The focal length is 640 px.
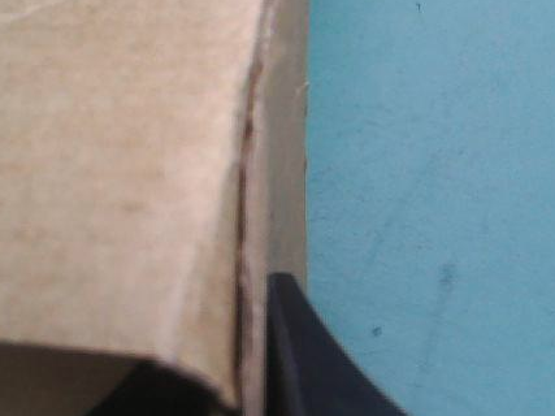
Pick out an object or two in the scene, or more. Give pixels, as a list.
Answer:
- box wall [43,87]

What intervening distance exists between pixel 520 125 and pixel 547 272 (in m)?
0.070

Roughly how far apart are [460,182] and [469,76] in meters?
0.058

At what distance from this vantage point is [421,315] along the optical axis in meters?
0.275

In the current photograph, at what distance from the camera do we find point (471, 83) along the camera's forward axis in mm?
316

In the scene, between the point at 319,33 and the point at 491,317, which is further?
the point at 319,33

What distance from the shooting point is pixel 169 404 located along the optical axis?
0.256ft

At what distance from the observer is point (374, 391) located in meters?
0.083

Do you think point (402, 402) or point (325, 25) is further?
point (325, 25)

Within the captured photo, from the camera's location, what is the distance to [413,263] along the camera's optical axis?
283mm

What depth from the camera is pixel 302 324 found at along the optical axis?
0.100m

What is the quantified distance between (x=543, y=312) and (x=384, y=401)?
0.214m

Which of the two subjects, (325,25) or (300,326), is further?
(325,25)

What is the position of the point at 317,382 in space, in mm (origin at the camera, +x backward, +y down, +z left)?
(-84, 22, -5)

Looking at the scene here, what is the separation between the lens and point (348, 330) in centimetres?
27.4

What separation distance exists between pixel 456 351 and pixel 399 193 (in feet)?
0.233

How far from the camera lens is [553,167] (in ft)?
0.970

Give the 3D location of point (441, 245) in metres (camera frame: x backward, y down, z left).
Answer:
(-0.286, 0.016, -0.070)
